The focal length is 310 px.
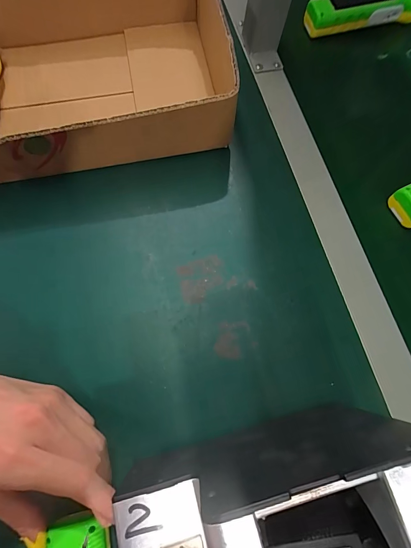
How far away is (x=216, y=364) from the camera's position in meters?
0.290

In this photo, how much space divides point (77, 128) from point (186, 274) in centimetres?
17.1

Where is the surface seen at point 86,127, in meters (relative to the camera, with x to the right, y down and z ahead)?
(-0.109, -0.134, 0.275)

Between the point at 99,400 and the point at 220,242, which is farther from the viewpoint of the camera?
the point at 220,242

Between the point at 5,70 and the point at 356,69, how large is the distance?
1.809ft

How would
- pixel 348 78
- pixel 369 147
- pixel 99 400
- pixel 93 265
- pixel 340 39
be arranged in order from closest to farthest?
pixel 99 400 < pixel 93 265 < pixel 340 39 < pixel 348 78 < pixel 369 147

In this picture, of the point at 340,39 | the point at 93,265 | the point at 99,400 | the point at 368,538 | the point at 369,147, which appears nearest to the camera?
the point at 368,538

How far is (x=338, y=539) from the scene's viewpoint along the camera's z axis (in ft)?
0.535

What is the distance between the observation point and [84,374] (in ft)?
0.933

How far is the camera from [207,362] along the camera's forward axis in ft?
0.955

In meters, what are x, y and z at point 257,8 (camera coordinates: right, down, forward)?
(0.064, -0.328, 0.370)

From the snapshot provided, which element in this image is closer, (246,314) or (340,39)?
(246,314)

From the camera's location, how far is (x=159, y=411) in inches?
10.96

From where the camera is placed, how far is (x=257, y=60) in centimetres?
40.4

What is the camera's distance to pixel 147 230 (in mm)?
328

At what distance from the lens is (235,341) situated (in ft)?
0.969

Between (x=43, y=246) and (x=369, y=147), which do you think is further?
(x=369, y=147)

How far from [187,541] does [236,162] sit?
338 millimetres

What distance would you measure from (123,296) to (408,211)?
1.025ft

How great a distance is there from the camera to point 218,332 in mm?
298

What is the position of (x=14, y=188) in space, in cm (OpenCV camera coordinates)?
(-21.9, -9.8, 34.3)

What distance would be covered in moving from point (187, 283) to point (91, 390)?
0.433 ft

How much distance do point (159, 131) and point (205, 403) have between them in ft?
0.844
